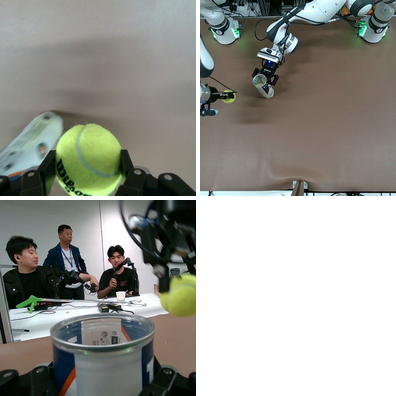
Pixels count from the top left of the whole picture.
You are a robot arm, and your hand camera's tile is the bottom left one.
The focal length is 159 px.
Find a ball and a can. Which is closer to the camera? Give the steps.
Ball: pixel (184, 294), depth ≈ 25.0 cm
Can: pixel (102, 355), depth ≈ 8.6 cm
Depths: 8.6 < 25.0
Answer: can
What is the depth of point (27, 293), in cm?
135.4
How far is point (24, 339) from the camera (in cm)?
61.4
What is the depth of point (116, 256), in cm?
164.5
